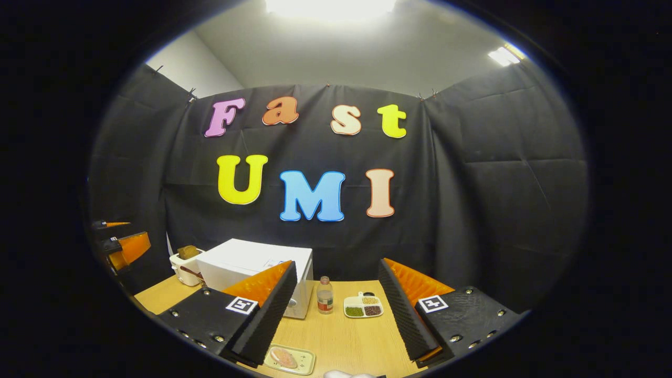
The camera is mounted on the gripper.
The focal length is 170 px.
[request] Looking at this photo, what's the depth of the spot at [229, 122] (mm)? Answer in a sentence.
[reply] Seen from the camera, the spot at [229, 122] lies at a depth of 824 mm.
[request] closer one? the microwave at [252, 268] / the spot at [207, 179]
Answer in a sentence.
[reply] Of the microwave at [252, 268] and the spot at [207, 179], the lower depth value goes to the microwave at [252, 268].
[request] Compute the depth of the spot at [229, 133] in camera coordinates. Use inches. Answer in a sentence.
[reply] In camera coordinates, the spot at [229, 133] has a depth of 32.6 in.
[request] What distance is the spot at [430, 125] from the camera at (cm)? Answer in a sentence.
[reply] The spot at [430, 125] lies at roughly 90.8 cm from the camera.
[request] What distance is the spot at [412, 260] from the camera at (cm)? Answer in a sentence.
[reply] In camera coordinates, the spot at [412, 260] has a depth of 87.0 cm.
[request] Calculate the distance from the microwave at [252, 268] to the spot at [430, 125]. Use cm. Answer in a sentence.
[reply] Between the microwave at [252, 268] and the spot at [430, 125], the distance is 127.2 cm.
